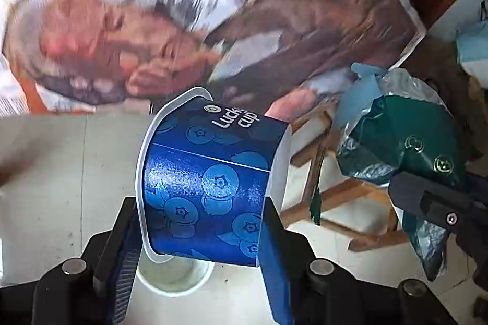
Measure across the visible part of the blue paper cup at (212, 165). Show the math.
Actual size: about 5.9 cm
Edges: (198, 258), (222, 104)
Apparent size = sqrt((222 - 198)^2 + (258 - 104)^2) = 156 px
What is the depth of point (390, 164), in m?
0.13
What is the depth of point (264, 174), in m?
0.10
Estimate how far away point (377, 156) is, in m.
0.13
